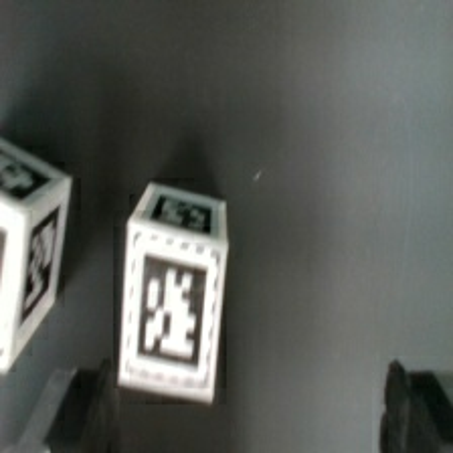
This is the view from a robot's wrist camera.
[INFO] the white block near (x=176, y=251) depth (from camera): 3.9 inches
[INFO] gripper opening for the white block near (x=176, y=251): 1.2 inches
